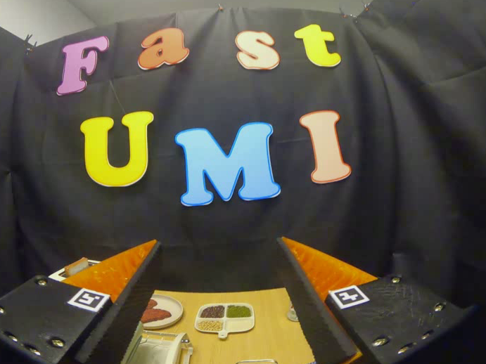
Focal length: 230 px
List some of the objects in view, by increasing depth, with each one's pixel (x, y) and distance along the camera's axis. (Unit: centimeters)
- white round plate: [171, 304], 52.5 cm
- pink letter: [330, 166], 74.4 cm
- blue letter M: [249, 155], 76.2 cm
- yellow letter: [96, 130], 78.5 cm
- pink letter: [79, 56], 82.4 cm
- yellow letter: [314, 40], 82.8 cm
- orange letter a: [165, 46], 83.1 cm

